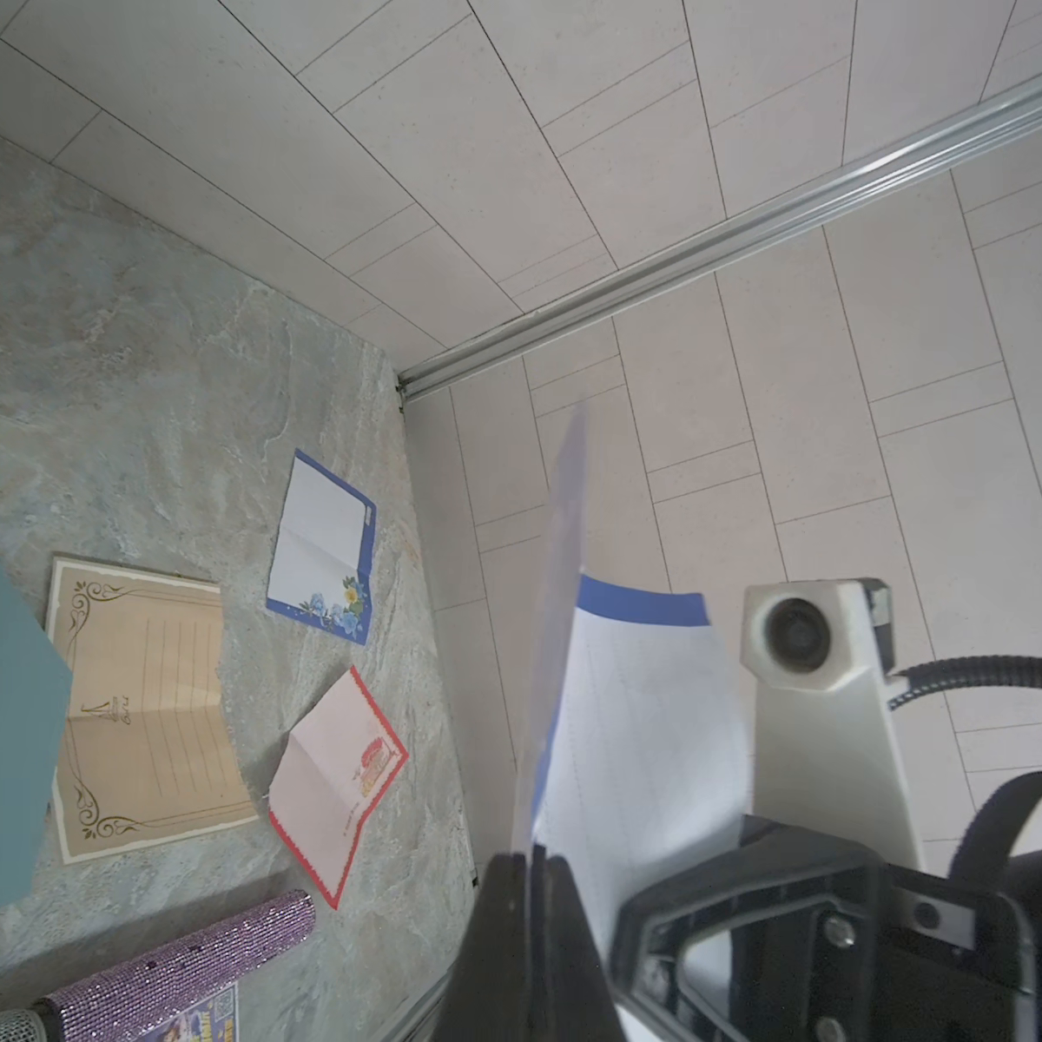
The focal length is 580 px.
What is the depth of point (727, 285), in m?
0.667
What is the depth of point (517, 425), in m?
0.774
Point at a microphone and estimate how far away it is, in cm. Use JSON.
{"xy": [133, 996], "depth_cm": 33.5}
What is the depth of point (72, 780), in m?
0.353
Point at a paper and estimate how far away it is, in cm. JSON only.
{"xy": [149, 783], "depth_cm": 38.8}
